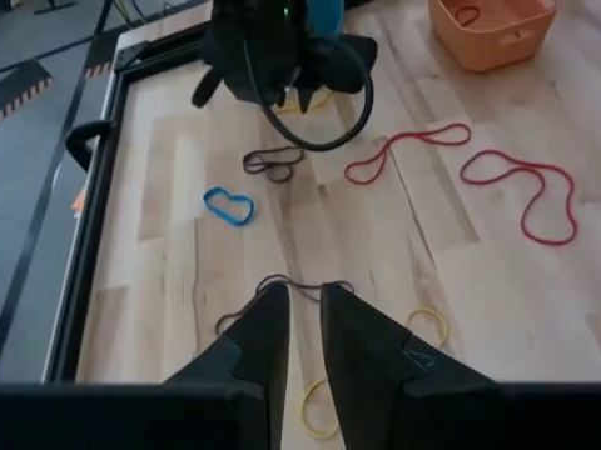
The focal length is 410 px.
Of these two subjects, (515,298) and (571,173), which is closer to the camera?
(515,298)

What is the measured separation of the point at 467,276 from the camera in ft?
1.17

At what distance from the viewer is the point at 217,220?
452 millimetres

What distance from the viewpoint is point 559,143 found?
0.41m

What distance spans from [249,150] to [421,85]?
220 millimetres

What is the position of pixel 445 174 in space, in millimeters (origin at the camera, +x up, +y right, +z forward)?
(51, 143, 418)

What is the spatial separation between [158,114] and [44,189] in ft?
5.61

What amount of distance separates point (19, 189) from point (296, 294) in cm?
216.4

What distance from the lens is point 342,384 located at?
0.09 m

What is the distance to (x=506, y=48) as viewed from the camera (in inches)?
17.96

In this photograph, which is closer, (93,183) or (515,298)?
(515,298)

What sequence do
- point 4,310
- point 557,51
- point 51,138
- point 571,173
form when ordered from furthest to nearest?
point 51,138, point 4,310, point 557,51, point 571,173

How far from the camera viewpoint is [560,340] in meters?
0.31

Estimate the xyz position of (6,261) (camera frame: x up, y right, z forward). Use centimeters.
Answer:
(-16.5, -132.0, 170.7)

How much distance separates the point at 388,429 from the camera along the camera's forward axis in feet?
0.21

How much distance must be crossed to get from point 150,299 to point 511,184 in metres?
0.37

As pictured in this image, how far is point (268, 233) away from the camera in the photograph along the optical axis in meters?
0.43
